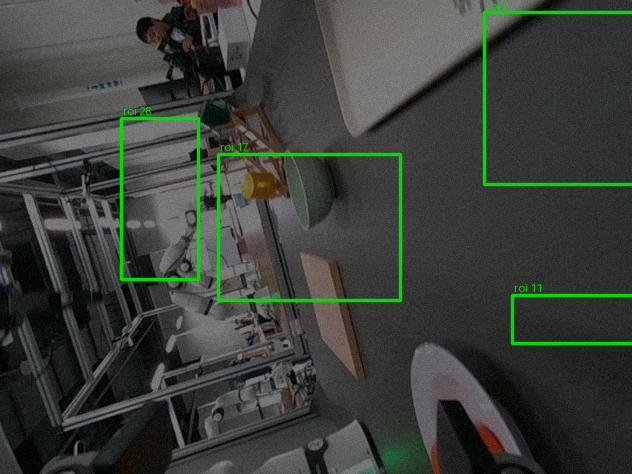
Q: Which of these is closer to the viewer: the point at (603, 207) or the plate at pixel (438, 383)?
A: The point at (603, 207)
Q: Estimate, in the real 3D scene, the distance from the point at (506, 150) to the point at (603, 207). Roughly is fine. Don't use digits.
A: Eight centimetres
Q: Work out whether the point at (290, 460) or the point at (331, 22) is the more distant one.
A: The point at (290, 460)
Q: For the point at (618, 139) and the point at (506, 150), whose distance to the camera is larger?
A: The point at (506, 150)
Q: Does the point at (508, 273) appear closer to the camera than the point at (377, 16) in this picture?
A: Yes
